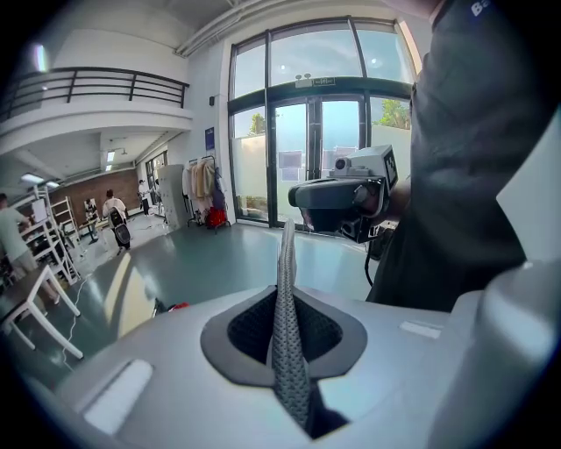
Input: What is the distance between the camera and point [350, 167]? Roughly is fine. Don't use digits.
Output: Nineteen centimetres
Input: Compute the depth difference, point [220, 275] minus point [356, 188]. Roughly is fine. Don't use digits.
Output: One hundred twenty-seven centimetres
Input: Looking at this photo, is point [174, 223] or point [254, 190] farther from where the picture was taken?
Output: Point [174, 223]
Input: Identify whichever of point [221, 245] and point [181, 224] lies farther from the camera.
Output: Point [181, 224]
